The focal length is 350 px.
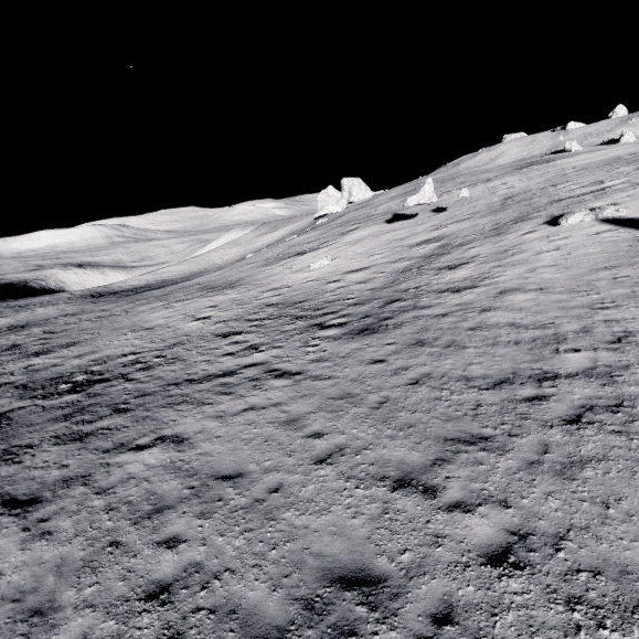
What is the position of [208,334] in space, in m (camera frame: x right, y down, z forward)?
(-6.74, 0.95, 21.09)

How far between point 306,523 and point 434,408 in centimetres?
464

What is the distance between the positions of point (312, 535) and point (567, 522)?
14.3 ft

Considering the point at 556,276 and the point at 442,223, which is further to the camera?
the point at 442,223

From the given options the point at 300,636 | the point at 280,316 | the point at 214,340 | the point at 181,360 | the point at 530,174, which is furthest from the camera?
the point at 530,174

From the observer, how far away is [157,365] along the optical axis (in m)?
17.8

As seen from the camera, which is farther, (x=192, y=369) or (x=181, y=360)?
(x=181, y=360)

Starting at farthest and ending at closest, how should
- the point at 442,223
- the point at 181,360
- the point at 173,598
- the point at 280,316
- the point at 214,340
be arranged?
1. the point at 442,223
2. the point at 280,316
3. the point at 214,340
4. the point at 181,360
5. the point at 173,598

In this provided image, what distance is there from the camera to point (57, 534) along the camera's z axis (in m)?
7.87

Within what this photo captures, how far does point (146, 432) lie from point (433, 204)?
38.1 m

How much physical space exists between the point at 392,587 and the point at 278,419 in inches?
233

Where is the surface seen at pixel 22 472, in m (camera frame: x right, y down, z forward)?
(-9.22, 4.77, 10.64)

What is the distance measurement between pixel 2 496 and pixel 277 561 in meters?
8.93

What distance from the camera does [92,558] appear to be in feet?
23.1

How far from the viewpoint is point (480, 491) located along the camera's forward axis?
682 cm

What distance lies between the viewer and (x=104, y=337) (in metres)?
26.6

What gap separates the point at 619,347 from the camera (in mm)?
10278

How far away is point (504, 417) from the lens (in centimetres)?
870

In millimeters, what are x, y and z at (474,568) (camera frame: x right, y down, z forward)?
(2401, 3893, 5483)

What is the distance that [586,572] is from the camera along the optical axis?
202 inches

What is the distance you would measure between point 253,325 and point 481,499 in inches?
631

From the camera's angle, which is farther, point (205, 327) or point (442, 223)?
point (442, 223)

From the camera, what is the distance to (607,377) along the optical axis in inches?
361
